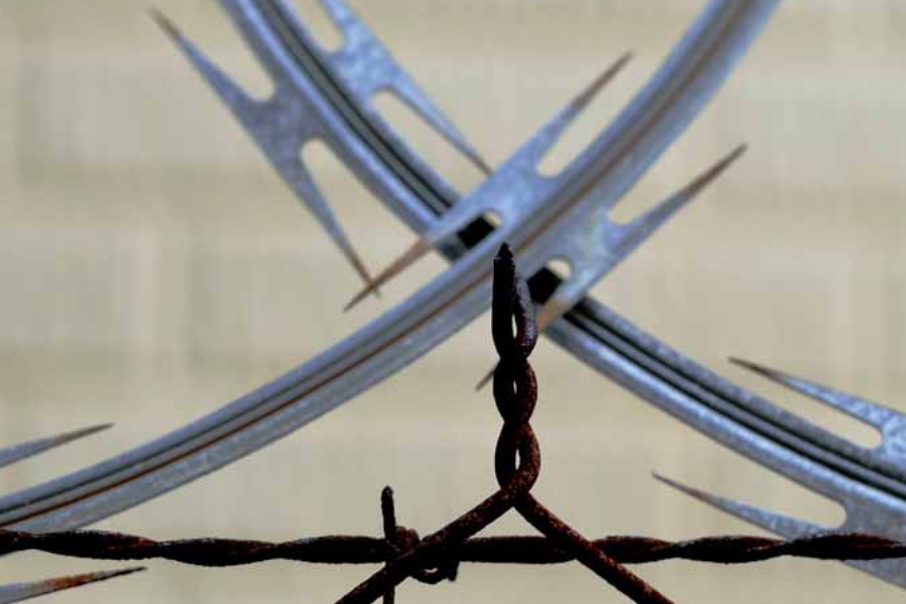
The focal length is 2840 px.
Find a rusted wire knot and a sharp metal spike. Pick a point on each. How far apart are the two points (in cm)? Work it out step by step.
Rusted wire knot: pixel (514, 370), depth: about 30.3 cm
Sharp metal spike: pixel (875, 567), depth: about 34.5 cm
Offset in the image plane: about 5.2 cm
Depth offset = 34.5 - 30.3 = 4.2 cm
Total distance = sqrt(offset in the image plane^2 + depth offset^2) = sqrt(5.2^2 + 4.2^2) = 6.7 cm
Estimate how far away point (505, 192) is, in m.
0.369
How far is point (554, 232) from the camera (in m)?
0.365
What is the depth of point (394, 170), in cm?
37.2
